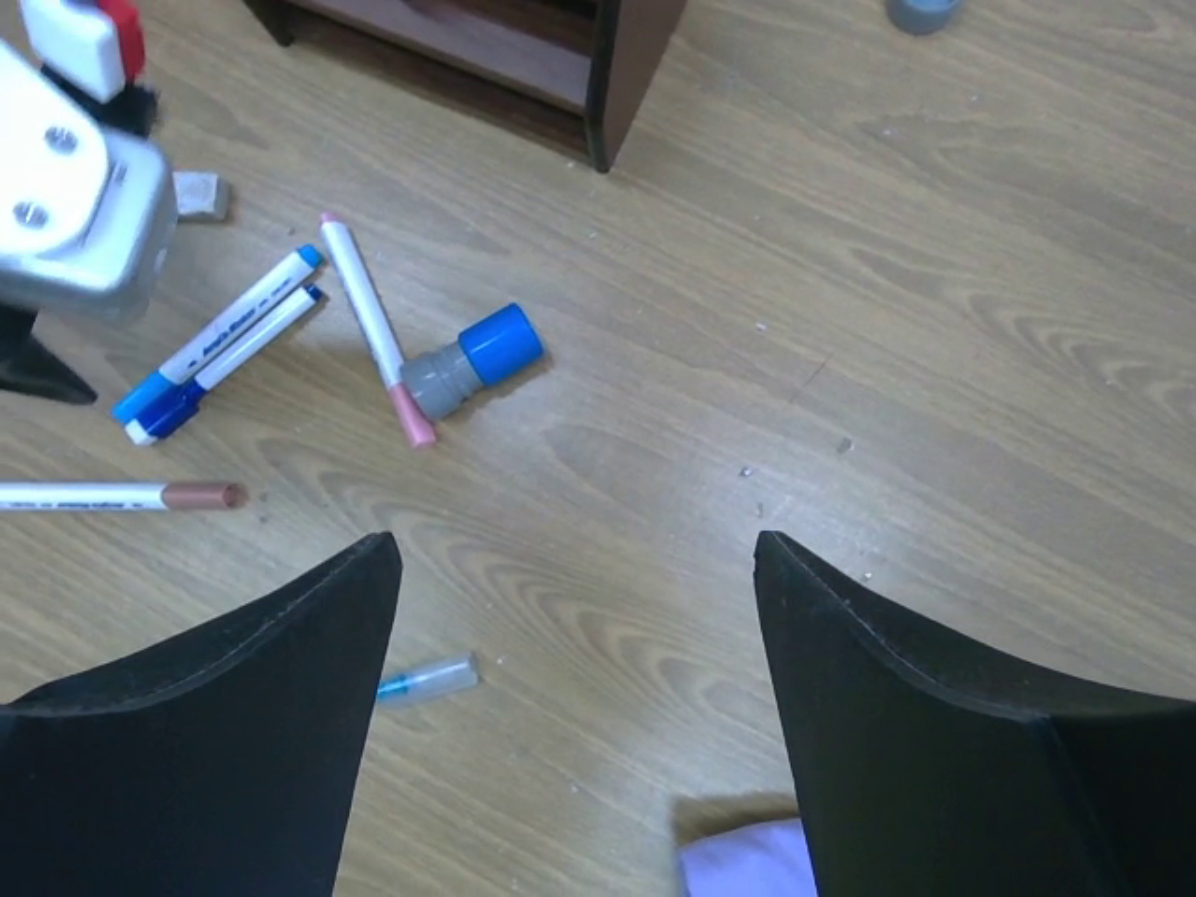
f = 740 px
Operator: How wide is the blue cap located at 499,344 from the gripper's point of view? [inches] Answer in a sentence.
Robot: The real-world width of the blue cap located at 499,344 is close to 1.2 inches.
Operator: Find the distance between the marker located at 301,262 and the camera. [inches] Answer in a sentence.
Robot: Judging by eye, the marker located at 301,262 is 13.7 inches from the camera.
